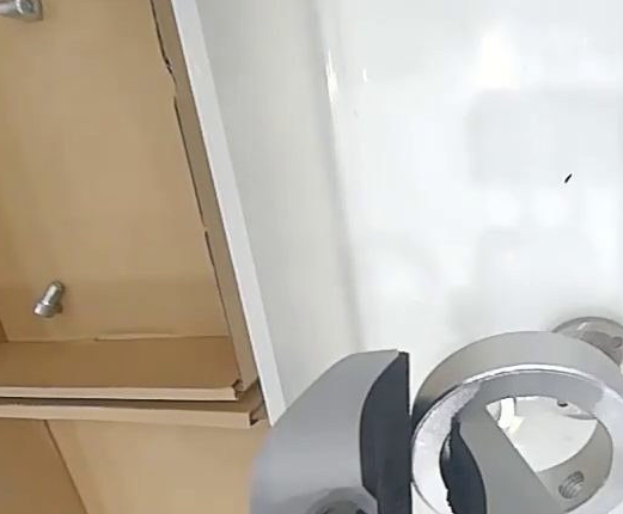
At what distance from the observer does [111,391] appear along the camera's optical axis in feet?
0.993

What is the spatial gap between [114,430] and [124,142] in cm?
18.9

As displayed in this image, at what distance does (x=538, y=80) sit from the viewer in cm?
26.2

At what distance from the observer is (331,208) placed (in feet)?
1.017

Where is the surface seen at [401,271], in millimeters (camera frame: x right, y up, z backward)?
(46, -7, -303)

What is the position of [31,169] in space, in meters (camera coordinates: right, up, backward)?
(-0.154, 0.046, -0.368)

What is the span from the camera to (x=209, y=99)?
21.5 centimetres

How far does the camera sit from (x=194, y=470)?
0.388 m

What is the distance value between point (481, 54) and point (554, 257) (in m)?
0.096

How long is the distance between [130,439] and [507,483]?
354 millimetres

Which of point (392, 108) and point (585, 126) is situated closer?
point (585, 126)

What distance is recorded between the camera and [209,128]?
8.57 inches

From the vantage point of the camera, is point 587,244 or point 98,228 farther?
point 98,228

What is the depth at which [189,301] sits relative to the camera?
0.354 metres

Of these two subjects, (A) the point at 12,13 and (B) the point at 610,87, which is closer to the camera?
(B) the point at 610,87

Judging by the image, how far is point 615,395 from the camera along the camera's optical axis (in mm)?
108

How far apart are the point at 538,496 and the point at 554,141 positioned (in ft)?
0.689
